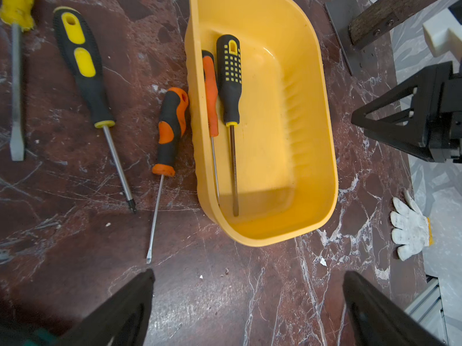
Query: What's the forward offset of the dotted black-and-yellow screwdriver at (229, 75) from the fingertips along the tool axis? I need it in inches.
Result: about 6.7 in
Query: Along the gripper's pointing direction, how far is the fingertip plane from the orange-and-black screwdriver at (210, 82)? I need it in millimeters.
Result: about 157 mm
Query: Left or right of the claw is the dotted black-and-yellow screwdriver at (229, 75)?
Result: left
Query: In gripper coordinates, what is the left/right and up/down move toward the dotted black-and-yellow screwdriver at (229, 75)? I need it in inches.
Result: left 0.7 in, then up 3.2 in
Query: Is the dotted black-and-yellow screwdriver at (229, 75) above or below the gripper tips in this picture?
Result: above
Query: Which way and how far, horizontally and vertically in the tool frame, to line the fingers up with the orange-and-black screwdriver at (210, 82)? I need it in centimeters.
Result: left 3.7 cm, then up 7.5 cm
